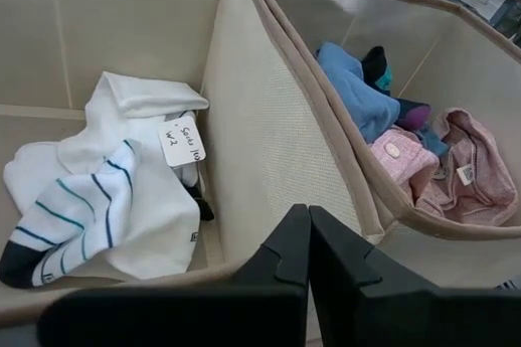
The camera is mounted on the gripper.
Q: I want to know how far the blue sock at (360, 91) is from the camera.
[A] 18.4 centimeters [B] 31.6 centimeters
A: [B]
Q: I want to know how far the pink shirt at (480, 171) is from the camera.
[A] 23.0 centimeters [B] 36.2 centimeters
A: [B]
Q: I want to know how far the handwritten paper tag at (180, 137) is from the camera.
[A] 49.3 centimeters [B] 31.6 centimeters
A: [B]
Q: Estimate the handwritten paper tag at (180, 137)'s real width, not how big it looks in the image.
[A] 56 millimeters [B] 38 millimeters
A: [B]
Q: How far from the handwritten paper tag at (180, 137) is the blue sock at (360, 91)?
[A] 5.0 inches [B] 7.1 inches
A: [B]
